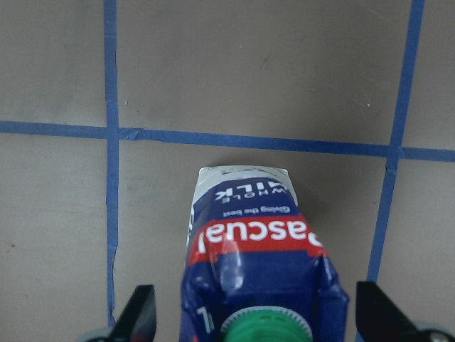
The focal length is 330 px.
The green cap is at a depth of 0.104 metres.
The TCP must translate sideways to align with the green cap, by 0.002 metres right.
